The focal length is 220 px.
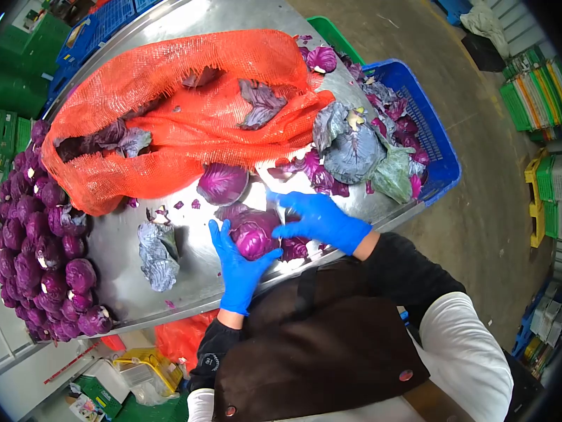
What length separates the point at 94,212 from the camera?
1.441 ft

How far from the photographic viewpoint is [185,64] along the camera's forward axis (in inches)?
13.74

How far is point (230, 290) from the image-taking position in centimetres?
37.7

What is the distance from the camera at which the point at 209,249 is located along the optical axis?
0.536m

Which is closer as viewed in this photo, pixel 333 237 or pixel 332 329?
pixel 332 329

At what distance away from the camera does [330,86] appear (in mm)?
499

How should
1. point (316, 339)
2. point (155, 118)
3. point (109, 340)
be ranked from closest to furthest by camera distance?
point (316, 339), point (155, 118), point (109, 340)

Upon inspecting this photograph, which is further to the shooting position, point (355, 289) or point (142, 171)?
point (142, 171)

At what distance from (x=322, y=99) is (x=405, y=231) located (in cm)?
138.3

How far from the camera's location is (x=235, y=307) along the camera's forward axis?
1.189ft

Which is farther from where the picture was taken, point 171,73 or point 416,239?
point 416,239

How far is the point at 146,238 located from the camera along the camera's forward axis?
0.476m

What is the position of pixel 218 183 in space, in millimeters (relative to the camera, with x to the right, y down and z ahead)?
(-152, -68, 508)

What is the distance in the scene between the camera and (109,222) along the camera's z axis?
55.8 centimetres

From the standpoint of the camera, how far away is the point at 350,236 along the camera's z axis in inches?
12.91

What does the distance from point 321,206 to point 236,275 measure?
19.8 cm

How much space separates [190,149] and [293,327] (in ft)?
1.397

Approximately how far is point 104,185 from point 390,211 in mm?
744

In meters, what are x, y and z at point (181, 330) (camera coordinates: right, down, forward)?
(-0.669, 0.825, 1.194)

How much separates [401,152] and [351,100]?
20.3 cm

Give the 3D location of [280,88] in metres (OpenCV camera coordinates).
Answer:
(0.003, -0.319, 0.497)

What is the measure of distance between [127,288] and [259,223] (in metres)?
0.556

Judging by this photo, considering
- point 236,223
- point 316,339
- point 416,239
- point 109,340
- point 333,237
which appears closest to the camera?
point 316,339
